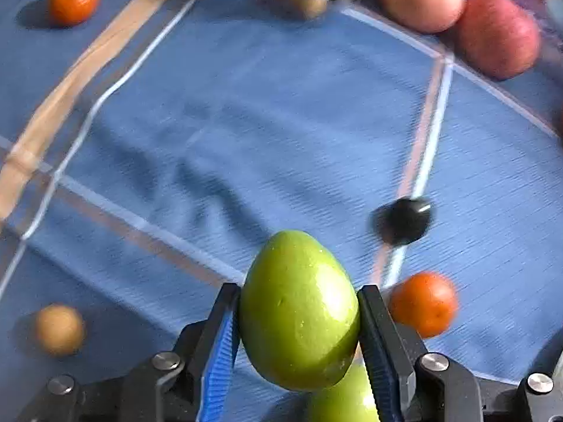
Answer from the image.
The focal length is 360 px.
how wide would u say the small black fruit @ 404,218 is
No need to be exact.

approx. 3 centimeters

In this picture, how far from the camera is the small black fruit @ 404,218? No need to be exact.

approx. 20 centimeters

Which object, the green fruit @ 298,317 or the brown fruit @ 59,330, has more distance to the camera?

the brown fruit

